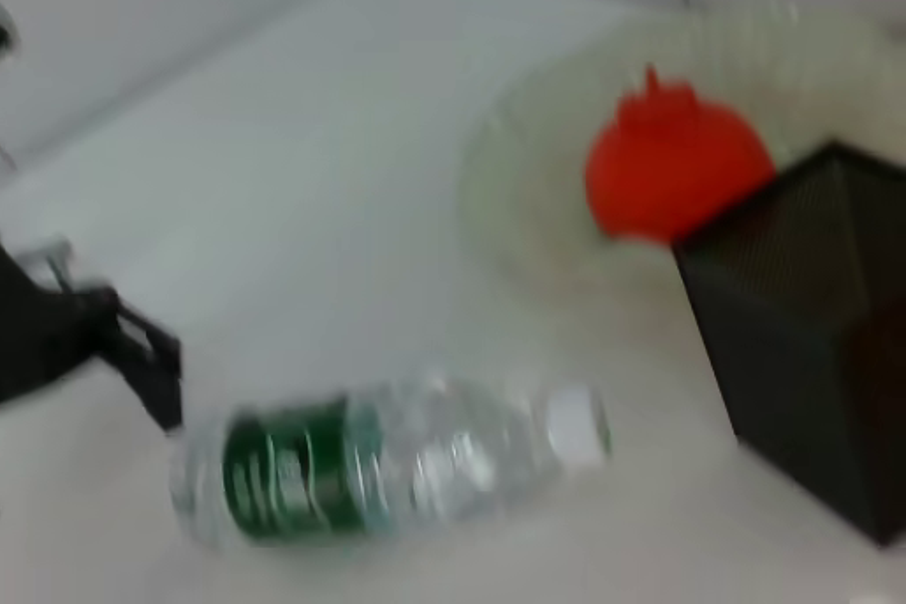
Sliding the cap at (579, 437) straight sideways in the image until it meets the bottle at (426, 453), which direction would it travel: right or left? left
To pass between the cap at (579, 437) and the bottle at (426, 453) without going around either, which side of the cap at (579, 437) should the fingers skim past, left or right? left
